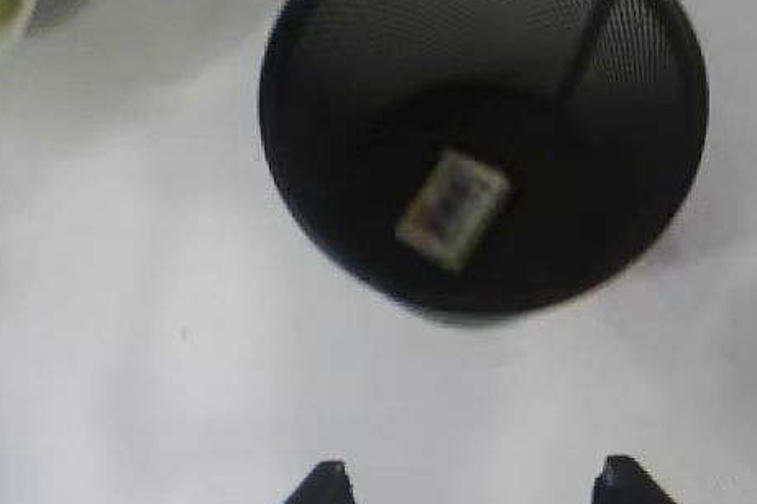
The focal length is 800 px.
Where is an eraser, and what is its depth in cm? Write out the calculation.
Position in the image: (454, 204)
Opposite edges: (423, 255), (481, 163)
Span in pixels = √((481 - 423)² + (255 - 163)²) = 109 px
Physical span ≈ 3.2 cm
Distance from the camera = focal length · physical span / span in pixels = 800 · 3.2 / 109 = 23.5 cm
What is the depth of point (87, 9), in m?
0.252
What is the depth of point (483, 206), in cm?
24.0
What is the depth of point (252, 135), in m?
0.249
